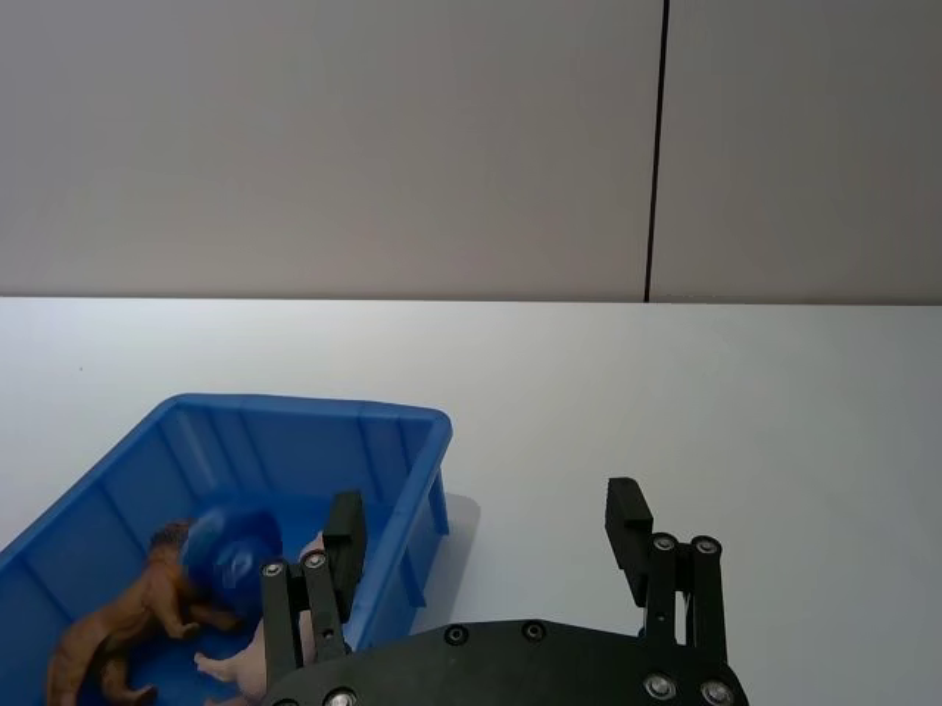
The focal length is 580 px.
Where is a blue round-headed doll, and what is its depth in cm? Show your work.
Pixel: (220, 552)
Edge pixels: (212, 600), (251, 505)
Size in the image = sqrt((251 - 212)^2 + (600 - 505)^2) = 103 px
Real size ≈ 4.8 cm
Depth = focal length * real size / size in the image = 580 * 4.8 / 103 = 27.0 cm
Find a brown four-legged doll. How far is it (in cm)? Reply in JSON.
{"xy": [124, 627], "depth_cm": 26.6}
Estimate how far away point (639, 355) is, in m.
0.458
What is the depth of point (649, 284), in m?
0.524
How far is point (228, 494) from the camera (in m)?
0.367
